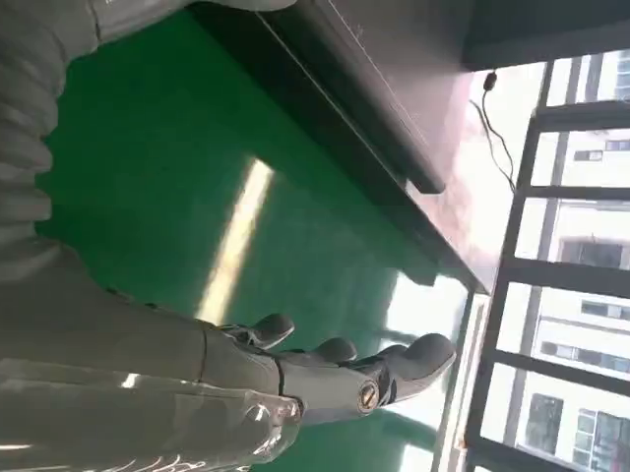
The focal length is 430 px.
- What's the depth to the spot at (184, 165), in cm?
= 32
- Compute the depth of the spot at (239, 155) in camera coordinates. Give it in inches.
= 14
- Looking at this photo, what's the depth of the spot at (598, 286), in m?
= 2.21
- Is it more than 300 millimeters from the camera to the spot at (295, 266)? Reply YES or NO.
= YES
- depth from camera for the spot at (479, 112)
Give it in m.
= 0.58
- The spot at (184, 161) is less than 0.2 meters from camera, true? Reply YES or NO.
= NO
